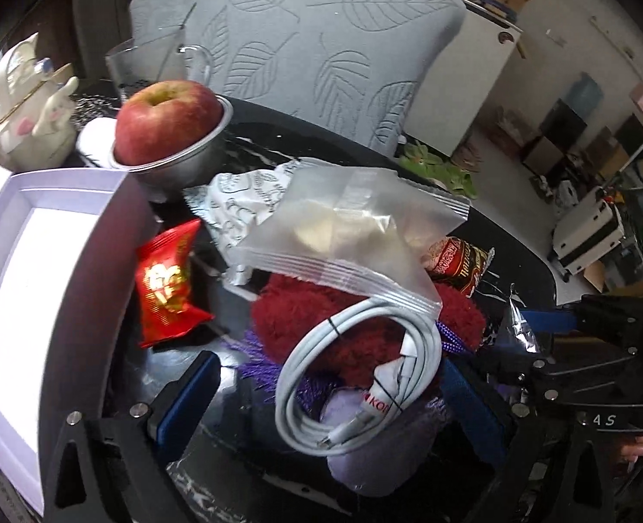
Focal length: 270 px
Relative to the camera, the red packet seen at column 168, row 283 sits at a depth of 4.8 inches.
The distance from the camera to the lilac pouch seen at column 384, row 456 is 3.6 inches.
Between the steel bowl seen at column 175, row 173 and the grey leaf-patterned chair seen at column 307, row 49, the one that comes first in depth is the steel bowl.
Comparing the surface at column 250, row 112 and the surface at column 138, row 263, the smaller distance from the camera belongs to the surface at column 138, row 263.
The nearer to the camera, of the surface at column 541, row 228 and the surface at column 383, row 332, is the surface at column 383, row 332.
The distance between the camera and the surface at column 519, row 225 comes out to 51.8 inches.
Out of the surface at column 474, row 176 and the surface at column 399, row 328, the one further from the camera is the surface at column 474, row 176.
